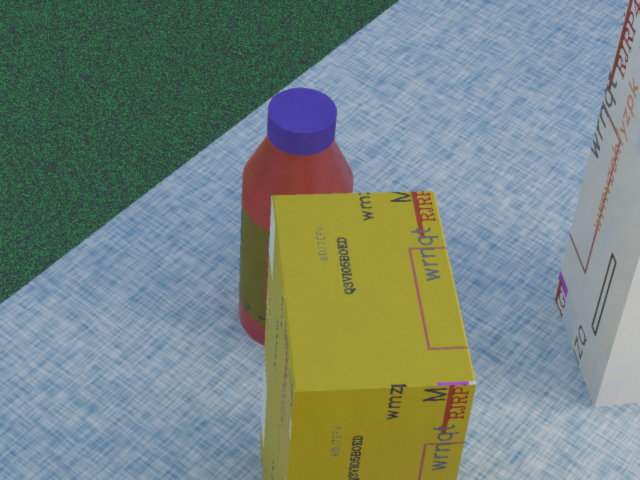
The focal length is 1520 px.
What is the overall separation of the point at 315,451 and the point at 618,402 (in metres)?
0.231

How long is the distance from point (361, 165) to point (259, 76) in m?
1.429

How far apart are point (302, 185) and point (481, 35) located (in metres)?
0.291

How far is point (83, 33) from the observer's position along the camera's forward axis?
2.287 meters

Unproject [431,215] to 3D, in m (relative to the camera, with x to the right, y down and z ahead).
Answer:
(0.042, -0.009, 0.576)

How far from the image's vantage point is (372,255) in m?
0.560

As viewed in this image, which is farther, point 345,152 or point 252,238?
point 345,152

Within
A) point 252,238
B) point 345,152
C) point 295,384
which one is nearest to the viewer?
point 295,384

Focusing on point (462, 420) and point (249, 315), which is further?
point (249, 315)

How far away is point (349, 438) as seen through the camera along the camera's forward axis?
53.6 centimetres

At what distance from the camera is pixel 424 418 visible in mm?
532

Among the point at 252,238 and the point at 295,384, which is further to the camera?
the point at 252,238

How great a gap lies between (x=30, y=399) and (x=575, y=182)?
1.046ft

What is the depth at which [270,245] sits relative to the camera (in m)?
0.594

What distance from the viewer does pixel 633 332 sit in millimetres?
683

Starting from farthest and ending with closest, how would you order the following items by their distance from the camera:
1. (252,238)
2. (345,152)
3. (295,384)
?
1. (345,152)
2. (252,238)
3. (295,384)

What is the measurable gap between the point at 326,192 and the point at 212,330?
4.40 inches

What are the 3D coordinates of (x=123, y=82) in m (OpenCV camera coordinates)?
(-0.286, -0.229, 2.213)

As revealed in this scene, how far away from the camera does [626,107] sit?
647 millimetres

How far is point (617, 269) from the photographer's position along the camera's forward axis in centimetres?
67.4

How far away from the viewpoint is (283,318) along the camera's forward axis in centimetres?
54.5

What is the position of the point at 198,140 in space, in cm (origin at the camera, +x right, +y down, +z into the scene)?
(-17.1, -14.0, 213.4)

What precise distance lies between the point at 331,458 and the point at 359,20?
1.853m
